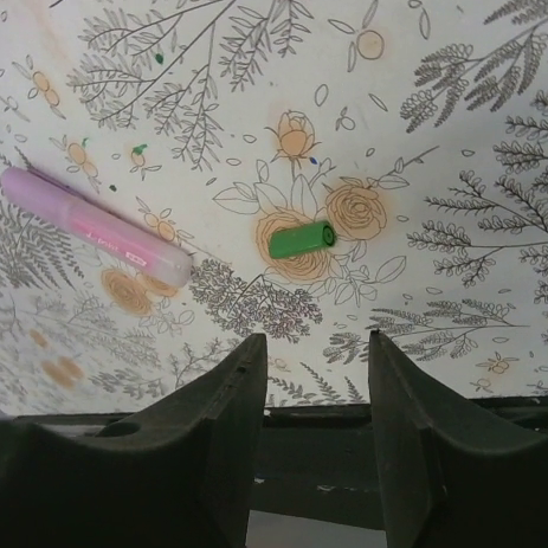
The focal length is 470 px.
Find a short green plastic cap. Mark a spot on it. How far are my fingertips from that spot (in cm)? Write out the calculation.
Where the fingertips would meet: at (318, 345), depth ≈ 14.9 cm
Short green plastic cap: at (302, 240), depth ≈ 20.5 cm
Ahead = object depth - fingertip depth = 20.5 - 14.9 = 5.6 cm
Right of the fingertips ≈ -0.7 cm
Down from the fingertips ≈ -3.9 cm
Straight-line distance = sqrt(ahead^2 + right^2 + down^2) = sqrt(5.6^2 + (-0.7)^2 + (-3.9)^2) = 6.9 cm
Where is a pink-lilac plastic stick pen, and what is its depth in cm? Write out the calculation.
Pixel: (96, 229)
Edges: (1, 175), (188, 275)
Apparent span = sqrt((188 - 1)^2 + (275 - 175)^2) = 212 px
Actual span ≈ 11.8 cm
Distance from the camera = focal length * actual span / apparent span = 470 * 11.8 / 212 = 26.2 cm
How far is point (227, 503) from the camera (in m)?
0.087
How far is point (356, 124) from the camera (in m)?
0.171
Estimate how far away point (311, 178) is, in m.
0.193
